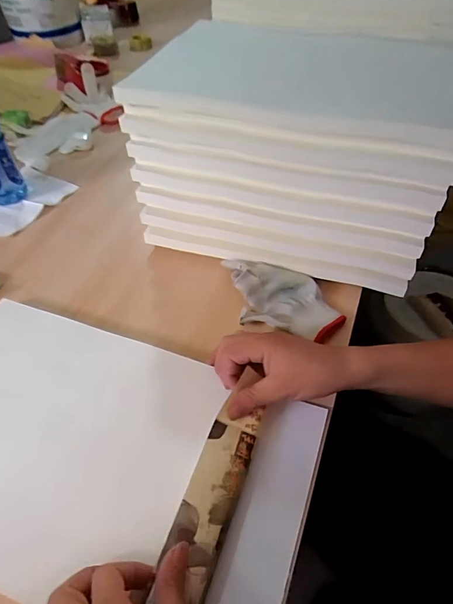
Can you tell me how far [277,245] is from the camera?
1.738ft

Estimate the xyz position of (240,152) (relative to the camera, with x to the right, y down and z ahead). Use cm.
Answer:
(1.6, -17.4, 46.5)

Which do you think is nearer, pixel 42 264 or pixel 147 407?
pixel 147 407

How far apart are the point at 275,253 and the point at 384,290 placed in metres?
0.152

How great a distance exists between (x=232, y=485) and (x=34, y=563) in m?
0.183

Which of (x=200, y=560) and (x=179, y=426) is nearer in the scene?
(x=200, y=560)

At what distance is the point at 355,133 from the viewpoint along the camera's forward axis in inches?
15.97

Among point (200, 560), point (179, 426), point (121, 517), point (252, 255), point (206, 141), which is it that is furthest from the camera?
point (252, 255)

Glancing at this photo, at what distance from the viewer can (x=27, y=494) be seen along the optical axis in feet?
1.181

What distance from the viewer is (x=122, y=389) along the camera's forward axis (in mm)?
429

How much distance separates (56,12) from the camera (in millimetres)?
1172

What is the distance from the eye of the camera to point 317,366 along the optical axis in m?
0.370

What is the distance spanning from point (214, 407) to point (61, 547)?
0.621ft

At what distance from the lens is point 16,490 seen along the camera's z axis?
36.0 cm

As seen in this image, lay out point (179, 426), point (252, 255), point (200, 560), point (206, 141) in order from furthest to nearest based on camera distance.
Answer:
1. point (252, 255)
2. point (206, 141)
3. point (179, 426)
4. point (200, 560)

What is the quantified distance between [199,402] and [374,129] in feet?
1.088

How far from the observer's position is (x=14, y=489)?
360 millimetres

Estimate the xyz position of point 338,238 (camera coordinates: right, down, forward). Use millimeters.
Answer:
(140, -79, 496)

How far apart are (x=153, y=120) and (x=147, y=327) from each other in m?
0.252

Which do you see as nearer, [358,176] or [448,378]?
[448,378]

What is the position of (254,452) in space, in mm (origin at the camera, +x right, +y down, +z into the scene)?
(28, 151, 383)

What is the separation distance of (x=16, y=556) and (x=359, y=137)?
50.7 centimetres

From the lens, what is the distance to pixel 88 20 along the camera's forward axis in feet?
4.039
